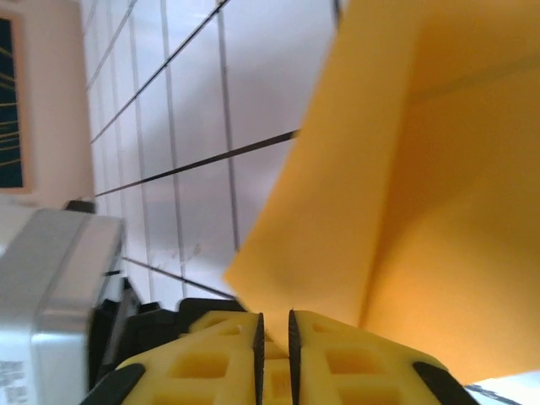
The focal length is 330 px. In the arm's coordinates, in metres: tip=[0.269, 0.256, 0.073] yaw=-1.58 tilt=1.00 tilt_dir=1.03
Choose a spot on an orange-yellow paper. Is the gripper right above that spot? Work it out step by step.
Orange-yellow paper: at (434, 196)
Going straight down, the gripper lands at: (404, 289)
Error right in the image: about 0.013 m
Error up in the image: about 0.036 m
Image right, in the arm's axes = (cos(yaw), sin(yaw)) = (cos(-1.58), sin(-1.58)) = (-0.009, -1.000)
Image up, in the arm's axes = (-sin(yaw), cos(yaw)) = (1.000, -0.009)
Move = error right * image right + error up * image up = 0.013 * (-0.009, -1.000) + 0.036 * (1.000, -0.009) = (0.036, -0.013) m
Target = tip + move = (0.269, 0.256) + (0.036, -0.013) = (0.305, 0.243) m
Distance to move = sqrt(0.036^2 + (-0.013)^2) = 0.038 m
Lined up (within 0.02 m)? 0.038 >= 0.02, so no
